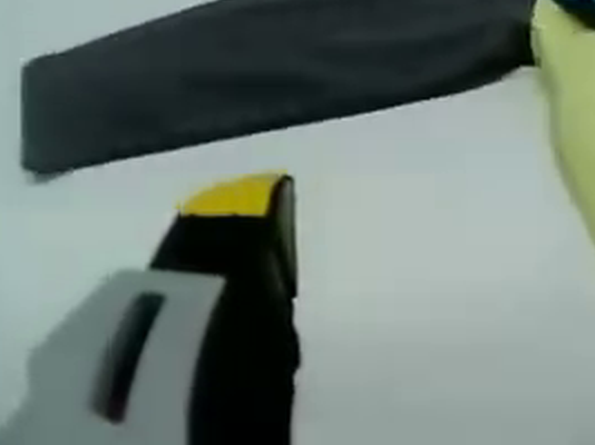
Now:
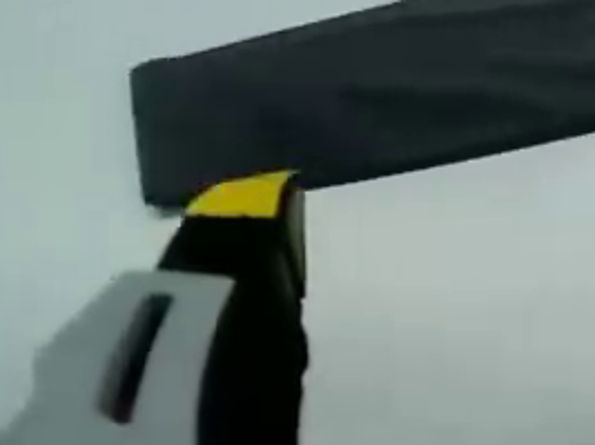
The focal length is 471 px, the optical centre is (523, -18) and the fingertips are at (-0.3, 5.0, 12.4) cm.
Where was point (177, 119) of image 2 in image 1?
[57, 102]
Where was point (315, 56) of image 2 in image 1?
[168, 44]
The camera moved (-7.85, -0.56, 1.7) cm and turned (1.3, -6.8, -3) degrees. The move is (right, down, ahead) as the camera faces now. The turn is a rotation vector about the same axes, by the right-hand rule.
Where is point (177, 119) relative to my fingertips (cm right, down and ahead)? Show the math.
Match in image 1: (57, 102)
Lens distortion: too large to triangulate
Depth by eye ≈ 16.5 cm
Right of the camera ≈ -15.8 cm
Down from the camera ≈ 6.2 cm
From the fingertips = (right, down, depth) - fingertips = (-15.8, 6.2, 16.5) - (-0.3, 5.0, 12.4) = (-15.5, 1.2, 4.1) cm
Between the fingers? no
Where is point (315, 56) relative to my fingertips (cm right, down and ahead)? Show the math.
Match in image 1: (168, 44)
Lens distortion: too large to triangulate
Depth by eye ≈ 21.8 cm
Right of the camera ≈ -10.4 cm
Down from the camera ≈ 3.7 cm
From the fingertips = (right, down, depth) - fingertips = (-10.4, 3.7, 21.8) - (-0.3, 5.0, 12.4) = (-10.1, -1.3, 9.4) cm
Between the fingers? no
